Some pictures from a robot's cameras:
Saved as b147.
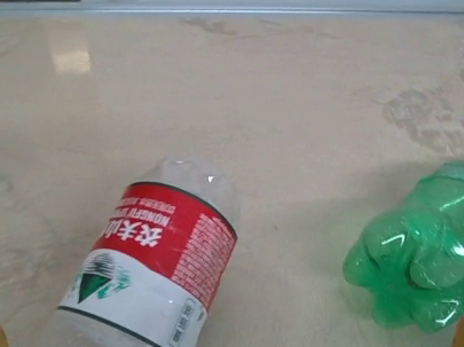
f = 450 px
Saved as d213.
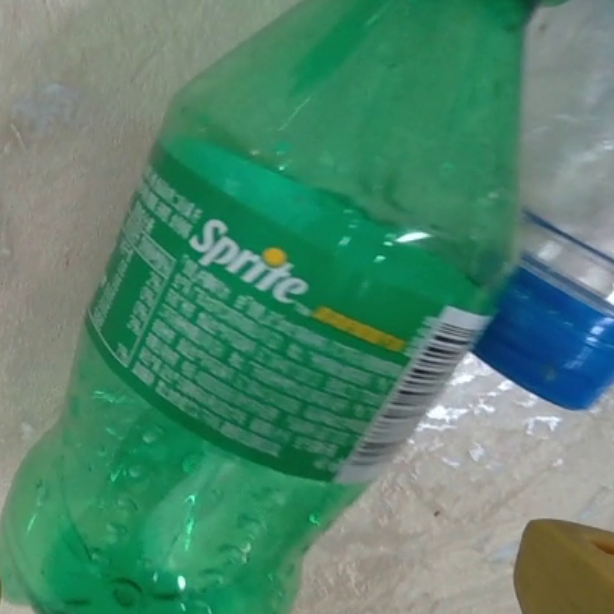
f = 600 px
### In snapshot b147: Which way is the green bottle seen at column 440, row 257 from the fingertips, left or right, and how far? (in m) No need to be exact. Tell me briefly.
Around 0.10 meters right.

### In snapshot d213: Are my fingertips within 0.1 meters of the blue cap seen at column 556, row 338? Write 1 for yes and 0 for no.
1

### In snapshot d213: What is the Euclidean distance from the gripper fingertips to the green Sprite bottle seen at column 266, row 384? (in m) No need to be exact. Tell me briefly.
0.03 meters.

